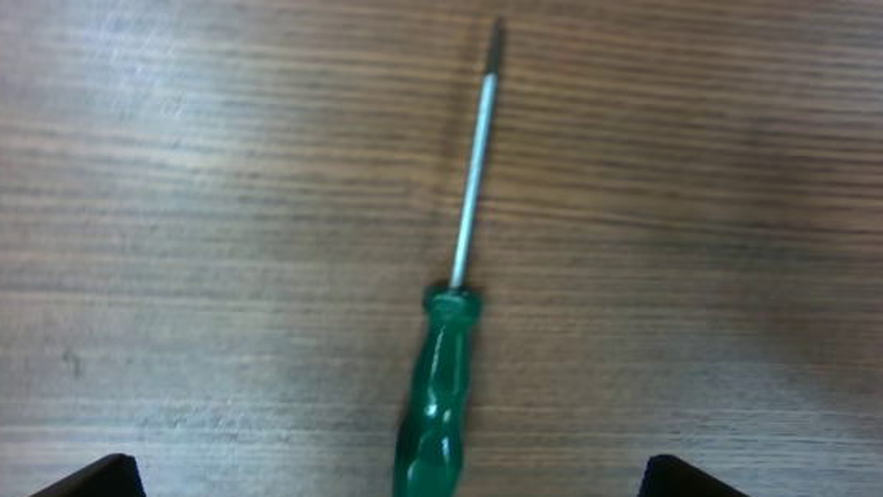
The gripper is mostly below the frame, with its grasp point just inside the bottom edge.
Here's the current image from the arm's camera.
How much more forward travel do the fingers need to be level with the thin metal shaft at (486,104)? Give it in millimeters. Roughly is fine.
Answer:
66 mm
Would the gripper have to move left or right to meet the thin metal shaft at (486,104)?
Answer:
Right
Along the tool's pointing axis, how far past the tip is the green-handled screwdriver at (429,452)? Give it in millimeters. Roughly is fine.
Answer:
37 mm
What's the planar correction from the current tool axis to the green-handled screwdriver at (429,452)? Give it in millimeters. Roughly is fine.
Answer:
10 mm right, then 27 mm down
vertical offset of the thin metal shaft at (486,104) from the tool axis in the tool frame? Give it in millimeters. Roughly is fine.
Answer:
57 mm up
